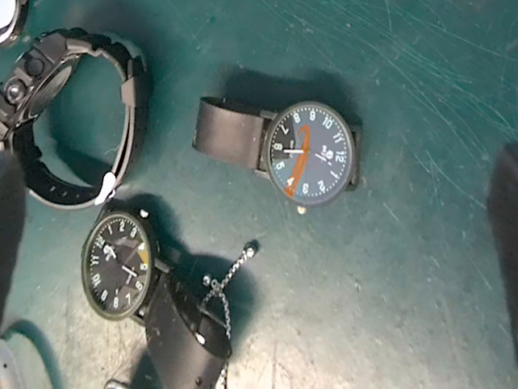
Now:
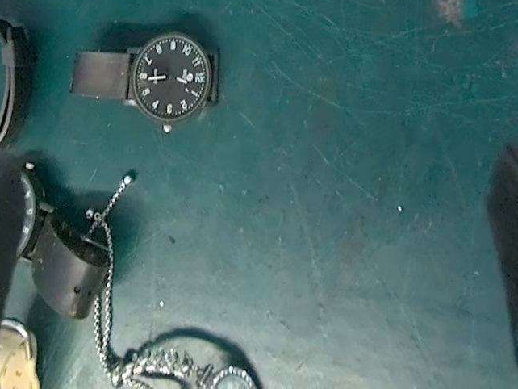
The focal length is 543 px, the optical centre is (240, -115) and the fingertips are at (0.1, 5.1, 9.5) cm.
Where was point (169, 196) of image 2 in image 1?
[296, 281]
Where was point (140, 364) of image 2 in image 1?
out of view
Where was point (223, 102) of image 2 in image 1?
[365, 187]
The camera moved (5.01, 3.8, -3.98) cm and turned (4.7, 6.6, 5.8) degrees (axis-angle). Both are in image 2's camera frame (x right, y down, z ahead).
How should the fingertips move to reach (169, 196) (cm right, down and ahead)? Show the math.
In image 1: (296, 281)
Lens distortion: small
Corrected for the turn = (296, 281) rotated by (-4.7, -6.6, -5.8) degrees = (279, 344)
Disparity in y = 344 − 196 = 148 px
Pixels from centre = 344 − (-115) = 459 px
Depth = (focal length × move down − pixels from centre × move ahead) / disparity = (543 × 3.8 − 459 × (-3.98)) / 148 = (2063.4 − (-1826.82)) / 148 = 3890.22 / 148 = 26.3 cm
Right of the camera ≈ -3.4 cm
Down from the camera ≈ 14.1 cm
Offset = (right, down, depth) − fingertips = (-3.4, 14.1, 26.3) − (0.1, 5.1, 9.5) = (-3.5, 9.0, 16.8) cm
If I closed now, would that point be between the fingertips? no
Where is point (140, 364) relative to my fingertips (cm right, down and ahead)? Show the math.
In image 1: out of view, so can't triangulate
Depth ≈ 24.5 cm
Right of the camera ≈ -4.5 cm
Down from the camera ≈ 20.2 cm
Offset = (right, down, depth) − fingertips = (-4.5, 20.2, 24.5) − (0.1, 5.1, 9.5) = (-4.6, 15.1, 15.0) cm
If I closed now, would that point be between the fingertips? no
